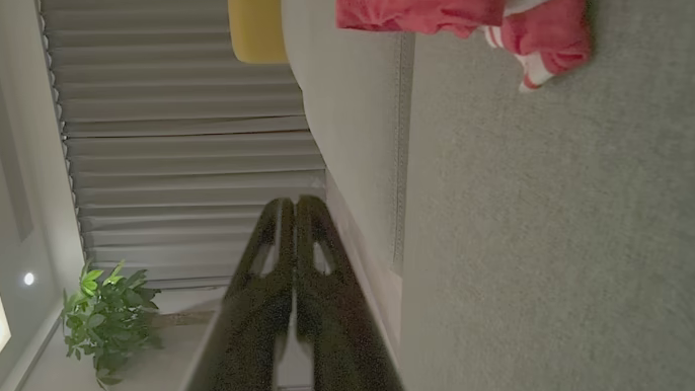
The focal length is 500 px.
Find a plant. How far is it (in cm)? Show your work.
Location: (107, 316)
Opposite edges: (64, 334), (152, 320)
Apparent size = √((152 − 64)² + (334 − 320)²) = 89 px
Physical size ≈ 59.1 cm
Depth = focal length × physical size / apparent size = 500 × 59.1 / 89 = 332.0 cm
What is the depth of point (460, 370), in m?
0.281
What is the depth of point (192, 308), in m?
3.900
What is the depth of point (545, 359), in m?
0.196
